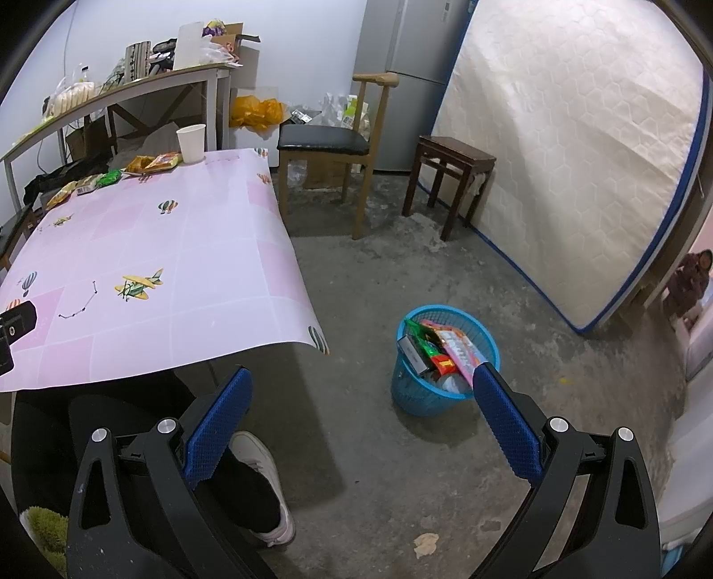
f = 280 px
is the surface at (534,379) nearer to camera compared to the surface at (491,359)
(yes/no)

no

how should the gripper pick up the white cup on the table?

Close gently around its sides and keep it upright, since it may crush or spill.

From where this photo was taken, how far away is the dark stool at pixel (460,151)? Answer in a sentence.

The camera's distance to the dark stool at pixel (460,151) comes out to 105.2 cm.

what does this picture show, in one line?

A gripper's view of a cluttered room with a covered table, some seats, a basket on the floor and a large quilted panel leaning at the right.

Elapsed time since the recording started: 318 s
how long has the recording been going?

It has been going for 318 s.

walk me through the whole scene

A table with a pale pink printed cover is on the left, with snack packets and a white cup at its far end. A blue basket holding colourful packages sits on the bare grey floor, with a chair and a wooden stool behind it. A big white quilted panel with blue edging leans on the right, and gripper jaws with blue pads are in the foreground.

